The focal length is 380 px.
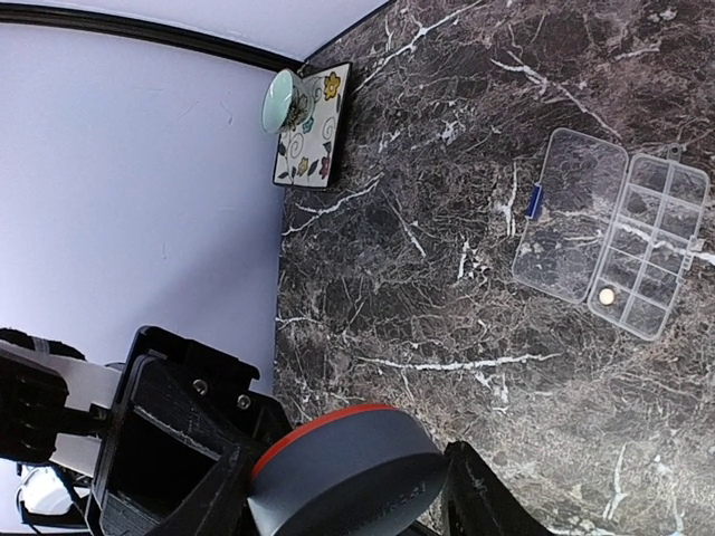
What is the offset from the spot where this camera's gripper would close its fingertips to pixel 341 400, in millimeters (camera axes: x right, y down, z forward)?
(-8, 138, 440)

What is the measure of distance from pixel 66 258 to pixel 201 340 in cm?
30.0

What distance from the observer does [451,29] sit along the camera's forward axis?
15.27 inches

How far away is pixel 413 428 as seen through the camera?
8.5 cm

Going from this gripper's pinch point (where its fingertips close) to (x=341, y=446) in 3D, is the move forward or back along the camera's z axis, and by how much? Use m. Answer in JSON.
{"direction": "back", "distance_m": 0.018}

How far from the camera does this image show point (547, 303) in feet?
0.974

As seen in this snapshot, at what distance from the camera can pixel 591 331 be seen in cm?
26.2

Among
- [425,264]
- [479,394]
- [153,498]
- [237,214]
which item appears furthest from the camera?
[237,214]

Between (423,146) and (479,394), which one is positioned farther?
(423,146)

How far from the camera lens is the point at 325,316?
1.902 feet

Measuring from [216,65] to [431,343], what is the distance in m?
0.668

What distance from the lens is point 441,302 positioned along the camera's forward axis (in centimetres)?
39.7

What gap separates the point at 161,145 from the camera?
2.060 feet

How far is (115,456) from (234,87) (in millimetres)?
746

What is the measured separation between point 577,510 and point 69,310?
29.93 inches

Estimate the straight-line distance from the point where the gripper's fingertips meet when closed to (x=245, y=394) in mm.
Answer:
77

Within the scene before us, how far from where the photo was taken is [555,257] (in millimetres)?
293

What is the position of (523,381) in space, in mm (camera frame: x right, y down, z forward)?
(159, 101, 310)

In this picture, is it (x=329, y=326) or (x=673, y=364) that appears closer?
(x=673, y=364)

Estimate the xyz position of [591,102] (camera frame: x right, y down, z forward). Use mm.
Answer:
(209, -143, 260)

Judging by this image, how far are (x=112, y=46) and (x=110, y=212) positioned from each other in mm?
326

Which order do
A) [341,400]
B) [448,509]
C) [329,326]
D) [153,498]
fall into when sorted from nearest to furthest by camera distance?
[448,509] < [153,498] < [341,400] < [329,326]

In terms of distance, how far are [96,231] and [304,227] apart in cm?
37.4

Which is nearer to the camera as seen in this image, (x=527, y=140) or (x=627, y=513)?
(x=627, y=513)

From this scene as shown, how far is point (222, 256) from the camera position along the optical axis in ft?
2.339

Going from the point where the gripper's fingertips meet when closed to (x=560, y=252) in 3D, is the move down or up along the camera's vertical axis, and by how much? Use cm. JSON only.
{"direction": "up", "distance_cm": 6.6}

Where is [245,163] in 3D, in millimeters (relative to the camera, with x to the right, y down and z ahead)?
(-203, -210, 727)
